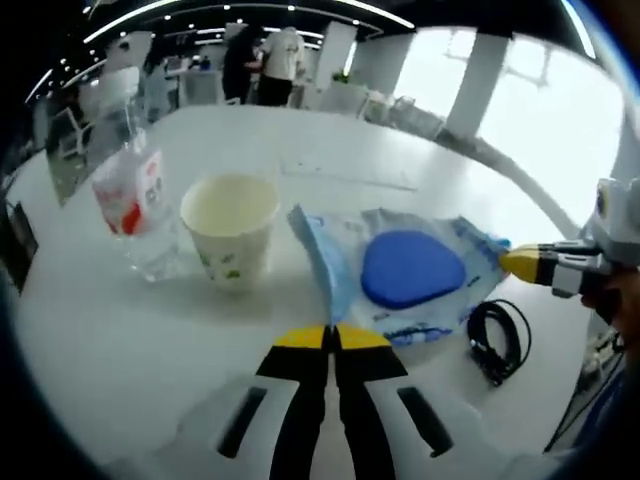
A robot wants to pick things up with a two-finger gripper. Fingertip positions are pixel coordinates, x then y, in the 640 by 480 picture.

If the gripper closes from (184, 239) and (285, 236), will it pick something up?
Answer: Yes

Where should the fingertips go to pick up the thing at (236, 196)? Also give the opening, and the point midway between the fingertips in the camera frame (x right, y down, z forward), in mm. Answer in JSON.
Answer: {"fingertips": [[181, 246], [286, 232]], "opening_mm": 90, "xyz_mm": [-75, 4, 157]}

